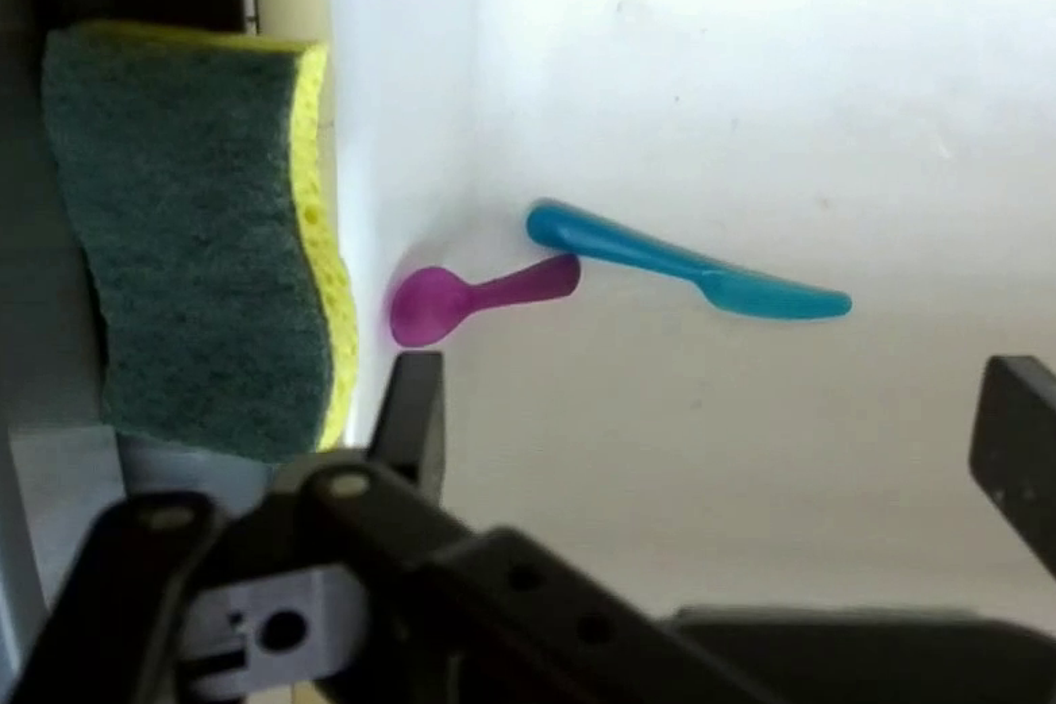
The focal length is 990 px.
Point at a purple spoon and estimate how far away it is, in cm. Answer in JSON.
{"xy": [435, 302], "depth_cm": 51.6}
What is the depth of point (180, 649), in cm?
9.2
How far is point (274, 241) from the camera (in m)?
0.255
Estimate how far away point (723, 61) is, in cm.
47.3
